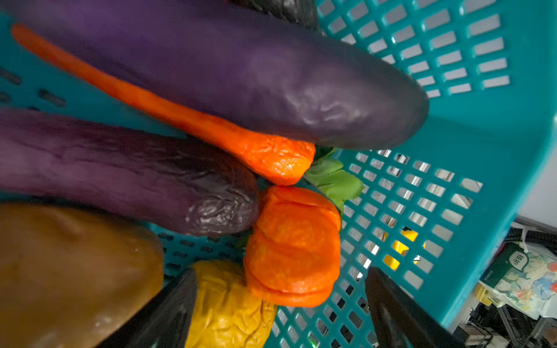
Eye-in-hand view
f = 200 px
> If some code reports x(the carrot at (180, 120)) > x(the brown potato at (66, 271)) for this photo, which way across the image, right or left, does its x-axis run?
right
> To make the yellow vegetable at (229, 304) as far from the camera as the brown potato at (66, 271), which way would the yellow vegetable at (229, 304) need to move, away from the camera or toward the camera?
toward the camera
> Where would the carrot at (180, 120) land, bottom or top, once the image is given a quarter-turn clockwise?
top
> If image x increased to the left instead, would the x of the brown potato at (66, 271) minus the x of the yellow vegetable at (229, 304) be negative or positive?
positive
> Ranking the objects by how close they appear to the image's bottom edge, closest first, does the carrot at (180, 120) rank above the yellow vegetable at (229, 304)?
no
